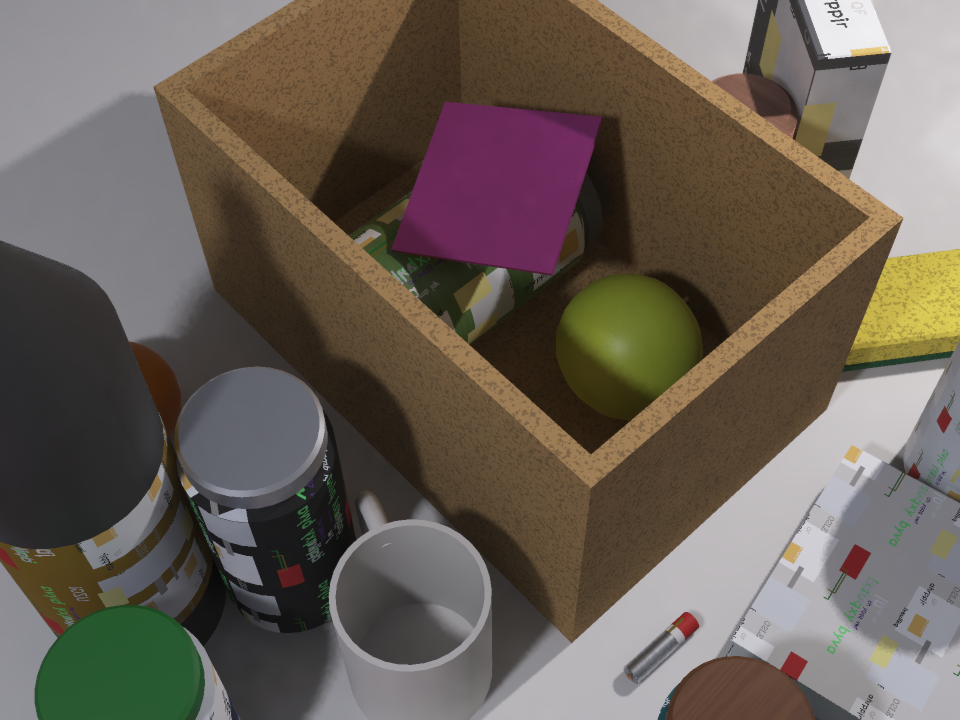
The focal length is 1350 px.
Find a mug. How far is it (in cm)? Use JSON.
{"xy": [412, 618], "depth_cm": 68.5}
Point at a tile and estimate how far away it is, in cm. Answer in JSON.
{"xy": [498, 187], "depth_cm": 69.3}
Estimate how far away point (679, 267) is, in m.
0.760
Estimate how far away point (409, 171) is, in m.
0.846
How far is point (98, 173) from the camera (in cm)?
85.2
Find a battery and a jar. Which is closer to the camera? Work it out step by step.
Battery: at (661, 647), depth ≈ 66.8 cm
Jar: at (266, 493), depth ≈ 55.9 cm
Depths: 55.9 < 66.8
Closer: jar
